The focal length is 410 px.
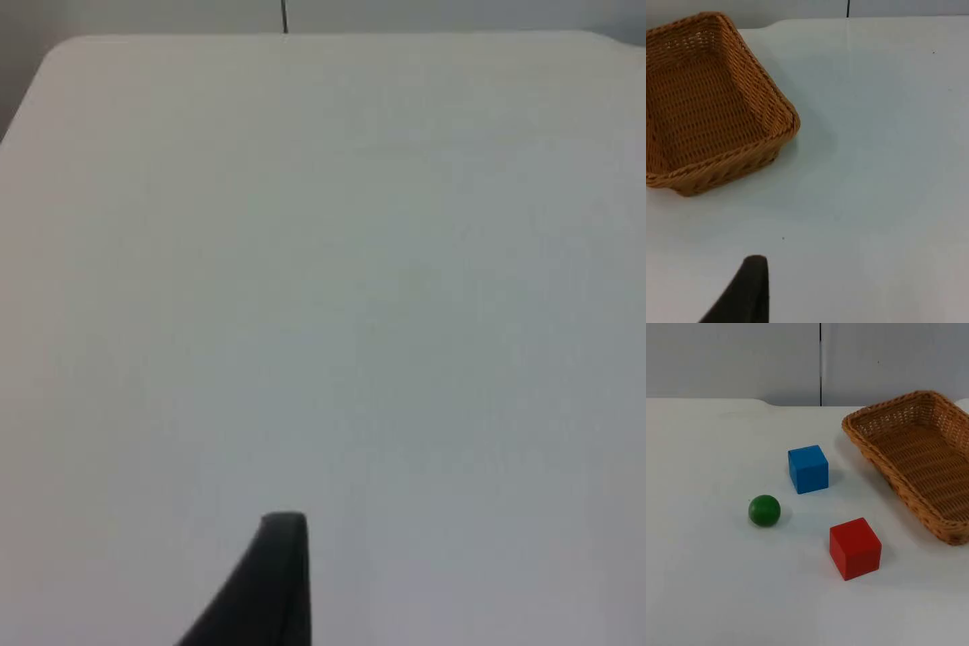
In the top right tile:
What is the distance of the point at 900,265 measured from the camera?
424 mm

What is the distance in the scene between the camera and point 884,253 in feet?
1.418

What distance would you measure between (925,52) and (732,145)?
1.179 ft

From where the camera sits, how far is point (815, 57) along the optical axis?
671mm

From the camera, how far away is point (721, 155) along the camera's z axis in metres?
0.440

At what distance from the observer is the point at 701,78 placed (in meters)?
0.613

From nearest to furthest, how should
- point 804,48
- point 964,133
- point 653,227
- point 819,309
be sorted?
point 819,309, point 653,227, point 964,133, point 804,48

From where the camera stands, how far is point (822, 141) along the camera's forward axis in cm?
54.2

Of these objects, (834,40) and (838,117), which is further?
(834,40)

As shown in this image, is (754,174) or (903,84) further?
(903,84)

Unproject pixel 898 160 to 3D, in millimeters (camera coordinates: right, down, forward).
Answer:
(113, -1, 520)

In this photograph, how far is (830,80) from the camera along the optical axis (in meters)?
0.629

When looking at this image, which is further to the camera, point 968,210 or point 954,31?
point 954,31

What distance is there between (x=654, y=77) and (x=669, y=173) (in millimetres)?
252

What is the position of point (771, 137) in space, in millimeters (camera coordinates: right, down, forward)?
(-41, -28, 463)

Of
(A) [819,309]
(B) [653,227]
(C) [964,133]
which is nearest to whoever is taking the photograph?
(A) [819,309]

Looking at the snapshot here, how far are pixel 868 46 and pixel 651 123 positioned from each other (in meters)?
0.369

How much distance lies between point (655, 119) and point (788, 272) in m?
0.288

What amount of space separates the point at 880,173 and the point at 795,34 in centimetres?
33.5

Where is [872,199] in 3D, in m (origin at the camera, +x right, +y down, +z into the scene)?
(0.075, 0.044, 0.479)

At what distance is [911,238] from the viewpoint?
44.4 cm

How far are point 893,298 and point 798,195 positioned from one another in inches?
6.11

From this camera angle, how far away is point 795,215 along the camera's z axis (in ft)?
1.519
